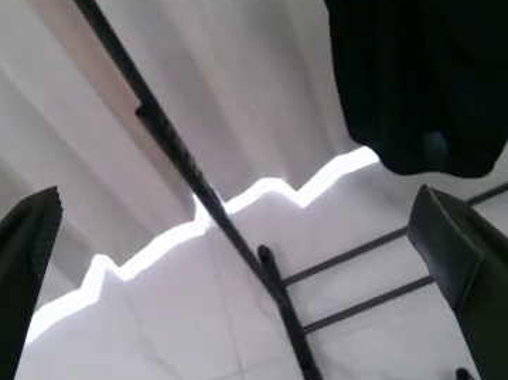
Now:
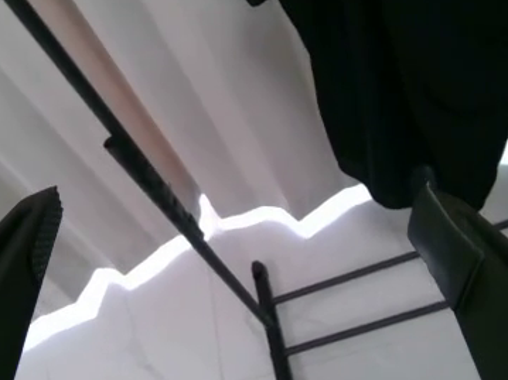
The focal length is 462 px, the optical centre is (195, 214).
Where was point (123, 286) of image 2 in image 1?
[120, 277]
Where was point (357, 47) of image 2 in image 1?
[383, 1]
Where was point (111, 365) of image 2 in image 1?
[119, 363]
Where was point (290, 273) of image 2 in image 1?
[297, 255]
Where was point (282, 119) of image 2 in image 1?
[283, 97]
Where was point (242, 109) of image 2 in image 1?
[244, 88]
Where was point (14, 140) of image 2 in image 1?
[10, 132]
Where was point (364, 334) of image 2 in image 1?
[378, 305]
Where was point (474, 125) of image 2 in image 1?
[500, 72]
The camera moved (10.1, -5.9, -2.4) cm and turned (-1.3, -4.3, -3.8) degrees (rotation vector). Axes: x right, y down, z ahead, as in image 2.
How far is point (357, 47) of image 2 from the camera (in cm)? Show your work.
Same point in image 1: (383, 1)
Lens distortion: small
With the camera's turn undone = (383, 1) rotated by (1.3, 4.3, 3.8) degrees = (442, -5)
Parallax in x = 442 − 357 = 85 px
Pixels from centre = 442 − 195 = 247 px
Depth = (focal length × move right − pixels from centre × move ahead) / parallax = (462 × 10.1 − 247 × (-2.4)) / 85 = (4666.2 − (-592.8)) / 85 = 5259 / 85 = 61.9 cm
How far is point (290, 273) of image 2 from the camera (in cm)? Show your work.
Same point in image 1: (297, 255)
Lens distortion: small
With the camera's turn undone = (297, 255) rotated by (1.3, 4.3, 3.8) degrees = (331, 253)
Parallax in x = 331 − 290 = 41 px
Pixels from centre = 331 − 195 = 136 px
Depth = (focal length × move right − pixels from centre × move ahead) / parallax = (462 × 10.1 − 136 × (-2.4)) / 41 = (4666.2 − (-326.4)) / 41 = 4992.6 / 41 = 121.8 cm
